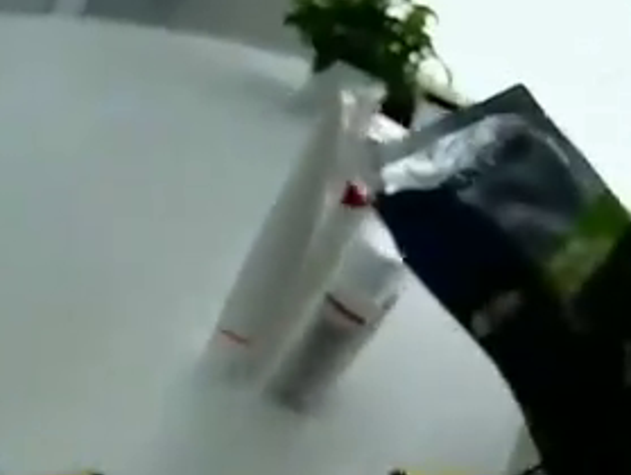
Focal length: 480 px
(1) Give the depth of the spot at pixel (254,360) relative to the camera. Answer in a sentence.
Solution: The distance between the lens and the spot at pixel (254,360) is 28.3cm.
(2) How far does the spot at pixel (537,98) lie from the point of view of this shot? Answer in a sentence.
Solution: From the lens, the spot at pixel (537,98) is about 204.8cm away.
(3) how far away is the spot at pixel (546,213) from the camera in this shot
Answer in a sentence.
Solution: The z-distance from the camera to the spot at pixel (546,213) is 15.9cm.
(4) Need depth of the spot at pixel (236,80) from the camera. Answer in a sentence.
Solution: From where the picture was taken, the spot at pixel (236,80) is about 97.7cm away.
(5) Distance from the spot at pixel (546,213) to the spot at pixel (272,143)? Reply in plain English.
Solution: Straight-line distance, the spot at pixel (272,143) to the spot at pixel (546,213): 58.0cm.
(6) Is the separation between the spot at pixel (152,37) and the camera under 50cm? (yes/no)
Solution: No
